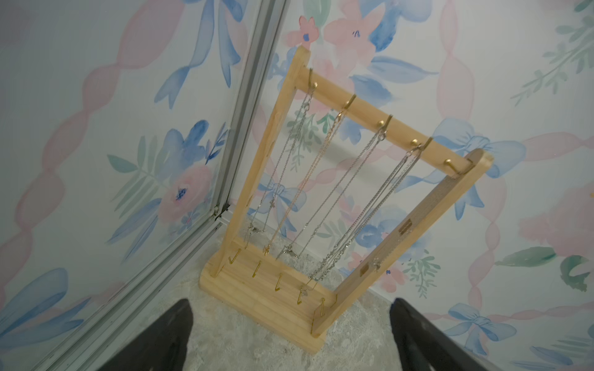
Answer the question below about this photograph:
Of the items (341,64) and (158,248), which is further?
(158,248)

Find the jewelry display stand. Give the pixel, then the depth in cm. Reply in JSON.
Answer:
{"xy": [379, 115], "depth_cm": 22.5}

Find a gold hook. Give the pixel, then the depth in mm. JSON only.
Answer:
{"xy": [349, 102], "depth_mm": 226}

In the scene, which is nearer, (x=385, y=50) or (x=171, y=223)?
(x=385, y=50)

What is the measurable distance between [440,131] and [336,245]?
31.7 cm

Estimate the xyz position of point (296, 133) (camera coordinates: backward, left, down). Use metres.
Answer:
(-0.436, -0.008, -0.108)

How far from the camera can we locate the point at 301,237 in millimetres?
548

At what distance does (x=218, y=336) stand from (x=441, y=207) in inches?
14.18

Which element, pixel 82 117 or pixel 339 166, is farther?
pixel 339 166

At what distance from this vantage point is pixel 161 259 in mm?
401

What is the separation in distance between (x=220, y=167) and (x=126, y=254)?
0.229m

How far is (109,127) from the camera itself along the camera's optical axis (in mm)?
196

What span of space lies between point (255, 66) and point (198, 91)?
13.4 cm

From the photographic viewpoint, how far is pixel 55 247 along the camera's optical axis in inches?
8.08

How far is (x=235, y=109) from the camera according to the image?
407mm

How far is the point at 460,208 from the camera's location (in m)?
0.406

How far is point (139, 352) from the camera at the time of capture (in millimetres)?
64

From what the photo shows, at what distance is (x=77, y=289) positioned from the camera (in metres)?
0.259

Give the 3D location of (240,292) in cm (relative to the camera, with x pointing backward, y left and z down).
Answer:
(-38.2, 9.5, 17.9)
